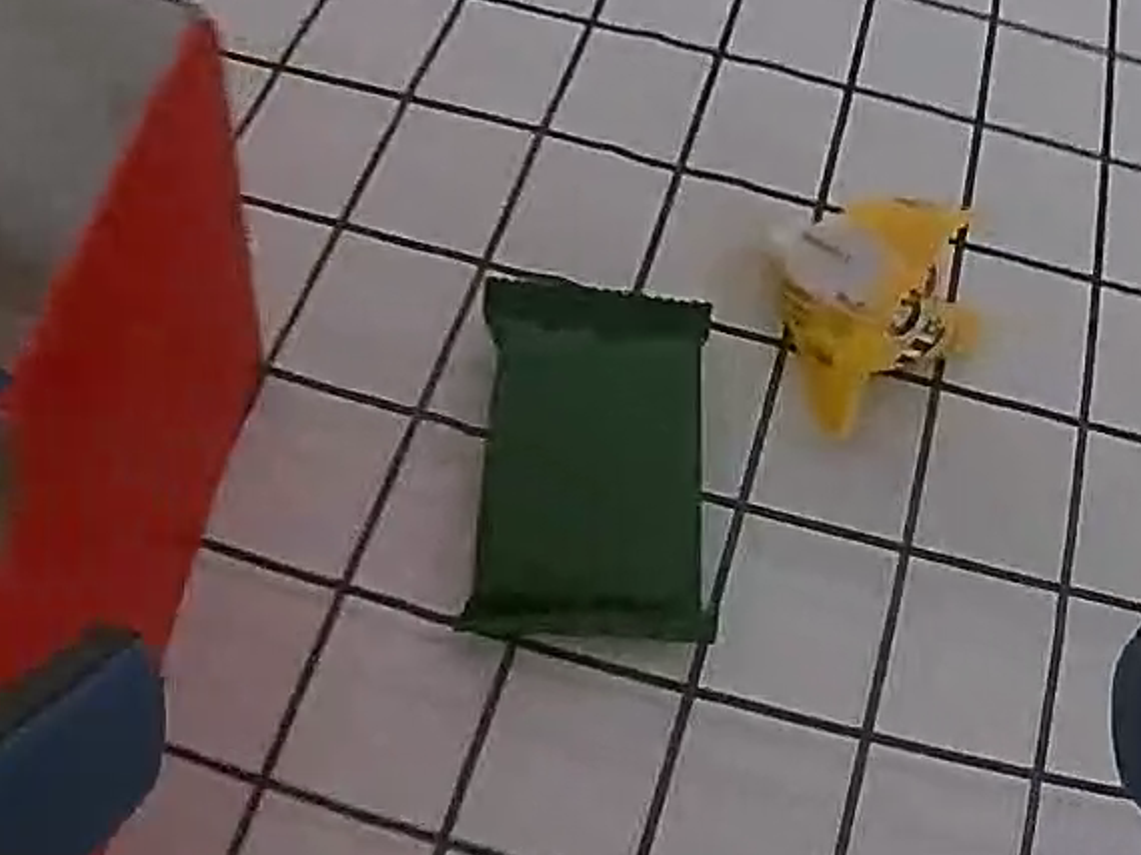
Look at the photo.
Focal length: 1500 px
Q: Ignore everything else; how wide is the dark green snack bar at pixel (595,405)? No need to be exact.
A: around 5 centimetres
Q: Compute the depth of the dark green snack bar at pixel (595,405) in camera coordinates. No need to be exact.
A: around 33 centimetres
